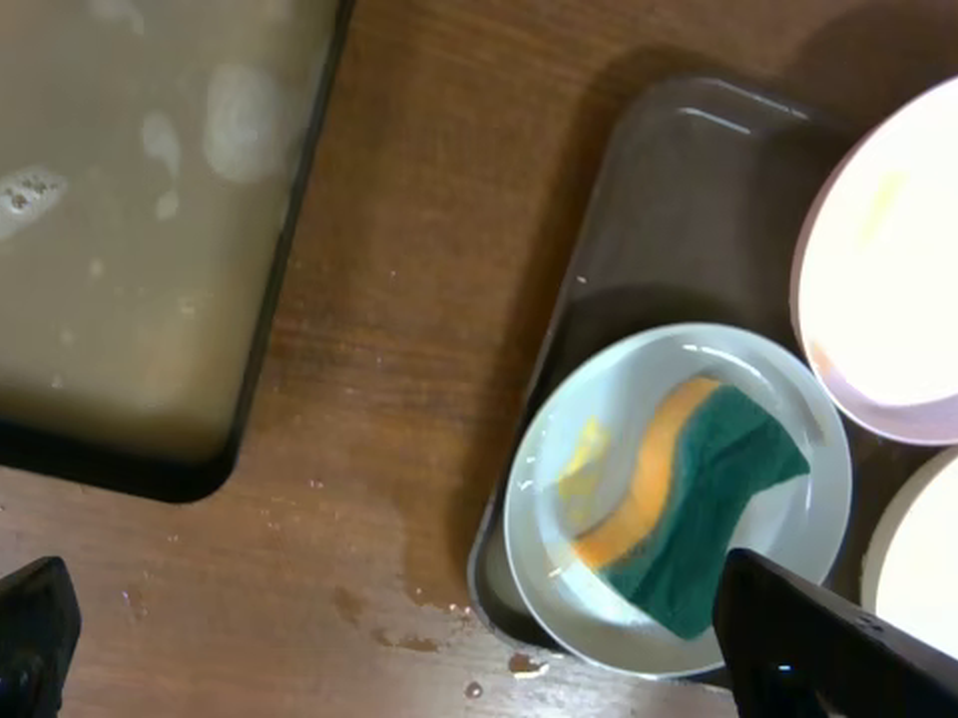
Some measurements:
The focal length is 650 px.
If the gripper's shell got scuffed by the sponge, which side, right or left in the camera's view, would the scuff most likely be on?

Right.

Which side of the sponge do I put my fingers on to slide it closer to the gripper, right or left, in the camera view?

Right.

